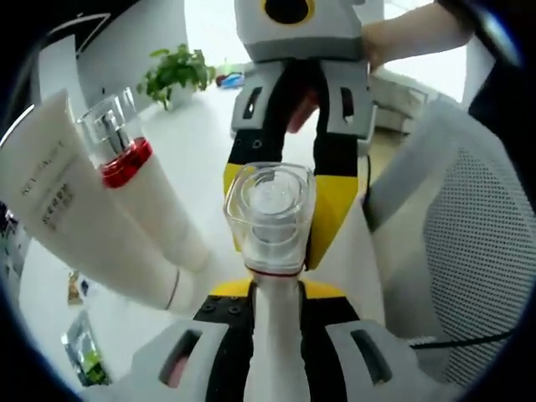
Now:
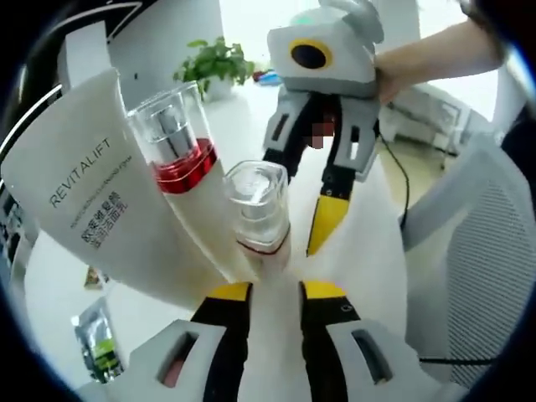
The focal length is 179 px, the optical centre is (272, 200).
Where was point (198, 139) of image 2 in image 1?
[136, 138]
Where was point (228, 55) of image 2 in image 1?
[188, 62]
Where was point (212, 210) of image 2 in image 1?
[150, 201]
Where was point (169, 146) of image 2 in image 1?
[110, 146]
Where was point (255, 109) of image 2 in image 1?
[215, 112]
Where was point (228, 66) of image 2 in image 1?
[188, 72]
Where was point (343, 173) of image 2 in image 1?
moved
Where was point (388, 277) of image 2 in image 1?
[353, 259]
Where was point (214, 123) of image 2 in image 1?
[178, 128]
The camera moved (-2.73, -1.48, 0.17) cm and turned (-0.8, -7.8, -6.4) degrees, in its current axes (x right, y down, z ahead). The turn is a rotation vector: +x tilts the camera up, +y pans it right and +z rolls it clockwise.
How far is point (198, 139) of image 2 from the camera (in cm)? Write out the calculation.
Match in image 1: (136, 138)
Lens distortion: too large to triangulate
Depth by eye ~ 9.2 cm
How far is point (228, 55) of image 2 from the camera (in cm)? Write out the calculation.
Match in image 1: (188, 62)
Lens distortion: too large to triangulate
Depth by eye ~ 57.6 cm
